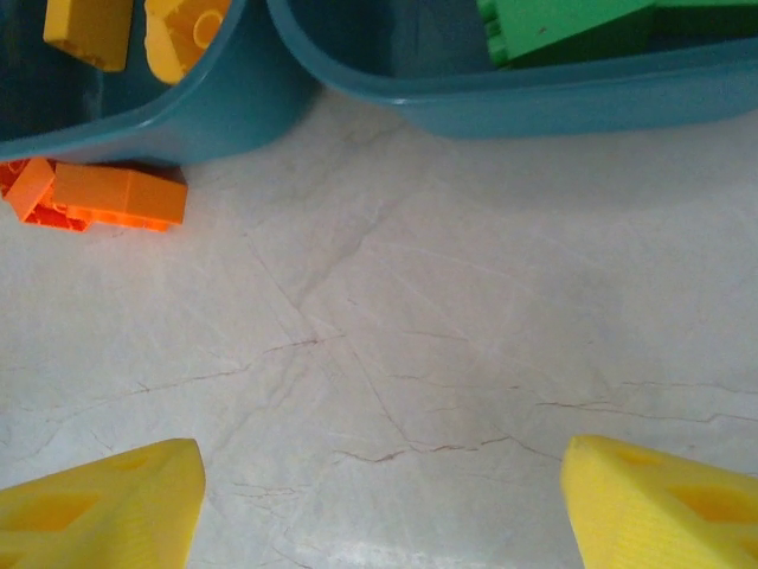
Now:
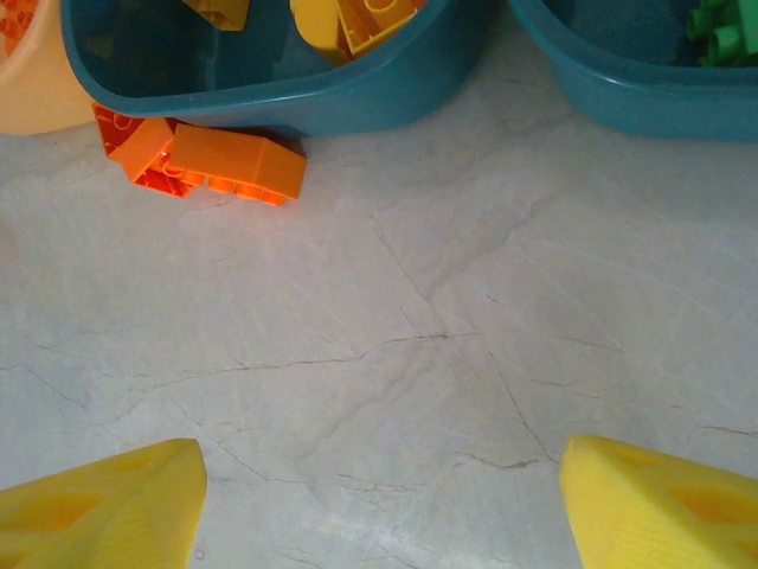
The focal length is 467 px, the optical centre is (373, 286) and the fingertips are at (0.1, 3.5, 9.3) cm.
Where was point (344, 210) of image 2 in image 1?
[222, 230]
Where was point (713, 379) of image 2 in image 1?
[544, 358]
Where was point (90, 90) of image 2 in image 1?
out of view
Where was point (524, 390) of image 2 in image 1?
[385, 386]
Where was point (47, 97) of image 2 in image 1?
out of view
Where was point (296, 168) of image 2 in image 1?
[176, 195]
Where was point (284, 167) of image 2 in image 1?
[161, 195]
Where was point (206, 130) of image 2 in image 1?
[82, 167]
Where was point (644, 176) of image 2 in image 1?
[471, 174]
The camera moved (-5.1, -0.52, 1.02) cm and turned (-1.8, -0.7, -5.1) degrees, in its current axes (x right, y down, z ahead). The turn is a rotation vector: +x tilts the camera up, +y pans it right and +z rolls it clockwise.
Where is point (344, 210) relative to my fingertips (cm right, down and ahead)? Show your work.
Match in image 1: (222, 230)
Lens distortion: small
Without the rotation = (222, 230) rotated by (1.8, 0.7, 5.1) degrees = (234, 202)
Shift in x = 234 − 344 = -110 px
Pixels from centre = 234 − 373 = -139 px
Depth = (focal length × move right − pixels from centre × move ahead) / shift = (467 × (-5.1) − (-139) × 1.02) / (-110) = (-2381.7 − (-141.78)) / (-110) = -2239.92 / (-110) = 20.4 cm
Right of the camera = (x − centre x) × depth / focal length = (344 − 373) × 20.4 / 467 = -1.3 cm
Down from the camera = (y − centre y) × depth / focal length = (210 − 286) × 20.4 / 467 = -3.3 cm
Offset = (right, down, depth) − fingertips = (-1.3, -3.3, 20.4) − (0.1, 3.5, 9.3) = (-1.4, -6.8, 11.1) cm
Would closing now pinch that exact spot? no
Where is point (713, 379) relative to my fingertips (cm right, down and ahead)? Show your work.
Match in image 1: (544, 358)
Lens distortion: small
Without the rotation = (544, 358) rotated by (1.8, 0.7, 5.1) degrees = (543, 358)
Shift in x = 543 − 713 = -170 px
Pixels from centre = 543 − 373 = 170 px
Depth = (focal length × move right − pixels from centre × move ahead) / shift = (467 × (-5.1) − 170 × 1.02) / (-170) = (-2381.7 − 173.4) / (-170) = -2555.1 / (-170) = 15.0 cm
Right of the camera ≈ 11.1 cm
Down from the camera ≈ 3.1 cm
Offset = (right, down, depth) − fingertips = (11.1, 3.1, 15.0) − (0.1, 3.5, 9.3) = (11.0, -0.4, 5.7) cm
Would closing now pinch that exact spot? no
